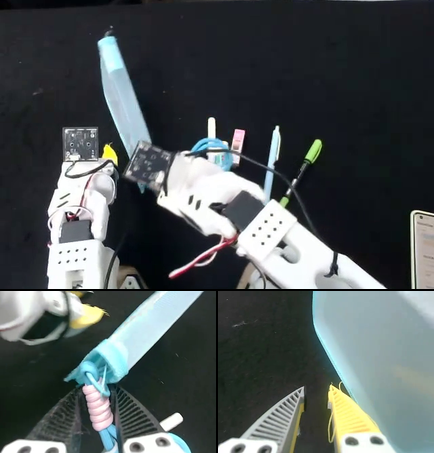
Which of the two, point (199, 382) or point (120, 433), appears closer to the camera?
point (120, 433)

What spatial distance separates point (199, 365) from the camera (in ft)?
0.926

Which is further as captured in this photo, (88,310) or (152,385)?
(152,385)

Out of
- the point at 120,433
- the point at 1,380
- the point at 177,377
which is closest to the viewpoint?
the point at 120,433

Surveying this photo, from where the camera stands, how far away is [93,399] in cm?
12.1

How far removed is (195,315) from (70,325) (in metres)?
0.273

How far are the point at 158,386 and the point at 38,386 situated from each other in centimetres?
16.7

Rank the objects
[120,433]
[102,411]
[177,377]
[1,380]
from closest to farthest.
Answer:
[120,433] < [102,411] < [1,380] < [177,377]

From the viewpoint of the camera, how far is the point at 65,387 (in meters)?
0.214

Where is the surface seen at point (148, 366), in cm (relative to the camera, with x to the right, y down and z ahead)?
(6.1, -0.8, 25.5)

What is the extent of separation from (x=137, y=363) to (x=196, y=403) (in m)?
0.112

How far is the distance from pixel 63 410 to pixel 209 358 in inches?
11.19

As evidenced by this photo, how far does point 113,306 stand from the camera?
26.7 centimetres

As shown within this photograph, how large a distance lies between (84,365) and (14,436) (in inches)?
5.23

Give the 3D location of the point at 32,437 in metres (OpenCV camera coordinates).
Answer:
(-0.035, 0.030, 0.079)

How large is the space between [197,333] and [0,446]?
335mm

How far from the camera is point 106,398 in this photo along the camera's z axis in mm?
127

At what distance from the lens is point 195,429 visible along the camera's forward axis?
0.249 meters

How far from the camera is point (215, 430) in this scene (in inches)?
10.15

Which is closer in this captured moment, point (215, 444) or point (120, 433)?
point (120, 433)

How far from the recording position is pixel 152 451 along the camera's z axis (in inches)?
2.83

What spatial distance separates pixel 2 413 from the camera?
0.189m

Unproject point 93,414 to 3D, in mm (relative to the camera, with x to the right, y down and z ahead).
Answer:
(-11, 31, 125)
